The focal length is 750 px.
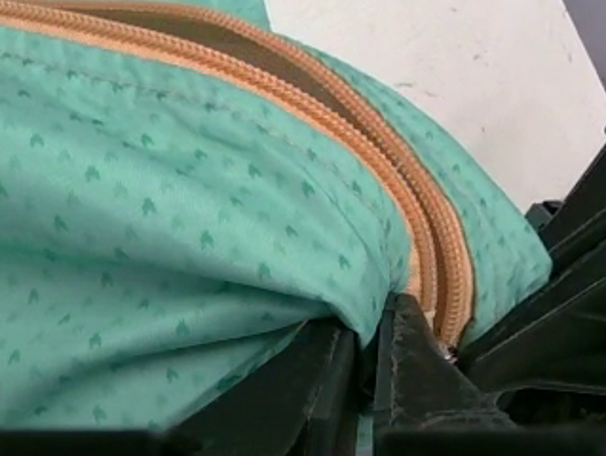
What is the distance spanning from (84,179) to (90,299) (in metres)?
0.021

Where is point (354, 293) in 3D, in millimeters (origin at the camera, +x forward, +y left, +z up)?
(122, -9, -11)

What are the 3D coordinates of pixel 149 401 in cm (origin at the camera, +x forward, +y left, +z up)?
(12.7, 2.5, -2.9)

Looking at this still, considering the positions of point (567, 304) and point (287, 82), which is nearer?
point (287, 82)

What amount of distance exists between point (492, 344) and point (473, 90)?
1.256 ft

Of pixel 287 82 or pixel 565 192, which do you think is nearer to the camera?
pixel 287 82

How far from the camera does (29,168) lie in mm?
122

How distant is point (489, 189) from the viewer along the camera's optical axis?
0.164 metres

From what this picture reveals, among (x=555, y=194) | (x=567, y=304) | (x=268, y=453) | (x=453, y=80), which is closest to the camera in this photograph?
(x=268, y=453)

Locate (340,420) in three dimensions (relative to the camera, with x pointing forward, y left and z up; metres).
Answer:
(0.101, -0.005, -0.026)

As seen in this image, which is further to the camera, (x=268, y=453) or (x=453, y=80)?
(x=453, y=80)

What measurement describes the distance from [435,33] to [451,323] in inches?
15.19

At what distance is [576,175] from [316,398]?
53.9 centimetres

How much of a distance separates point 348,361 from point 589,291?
0.079 meters

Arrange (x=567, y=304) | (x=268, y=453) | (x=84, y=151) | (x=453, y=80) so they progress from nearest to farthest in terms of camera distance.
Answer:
(x=268, y=453)
(x=84, y=151)
(x=567, y=304)
(x=453, y=80)

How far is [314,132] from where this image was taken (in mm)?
133

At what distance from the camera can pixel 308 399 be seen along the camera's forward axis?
0.091m

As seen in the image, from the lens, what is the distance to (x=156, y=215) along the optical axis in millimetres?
119

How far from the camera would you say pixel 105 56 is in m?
0.132

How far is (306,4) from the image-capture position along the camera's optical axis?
43.8cm

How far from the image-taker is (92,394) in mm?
130

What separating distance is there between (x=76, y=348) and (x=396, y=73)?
14.85 inches

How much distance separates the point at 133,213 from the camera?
0.392 ft
